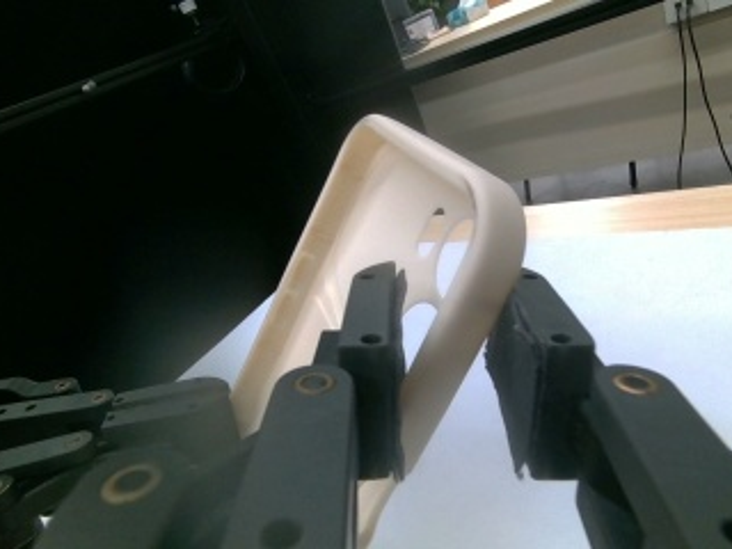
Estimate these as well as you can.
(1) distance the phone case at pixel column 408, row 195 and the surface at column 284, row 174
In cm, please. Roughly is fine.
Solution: The vector from the phone case at pixel column 408, row 195 to the surface at column 284, row 174 has a length of 149cm.
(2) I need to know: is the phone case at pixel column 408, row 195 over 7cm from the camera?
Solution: Yes
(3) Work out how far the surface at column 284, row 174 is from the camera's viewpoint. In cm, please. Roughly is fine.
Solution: The scene depth at the surface at column 284, row 174 is 160cm.
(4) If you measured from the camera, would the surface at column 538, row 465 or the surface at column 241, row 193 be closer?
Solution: Of the surface at column 241, row 193 and the surface at column 538, row 465, the one nearer the lens is the surface at column 538, row 465.
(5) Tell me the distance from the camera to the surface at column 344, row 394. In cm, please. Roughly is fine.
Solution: Measured from the camera, the surface at column 344, row 394 is 7cm away.
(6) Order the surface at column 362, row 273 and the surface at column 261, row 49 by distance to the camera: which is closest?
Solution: From the camera's viewpoint, the closer of the surface at column 362, row 273 and the surface at column 261, row 49 is the surface at column 362, row 273.
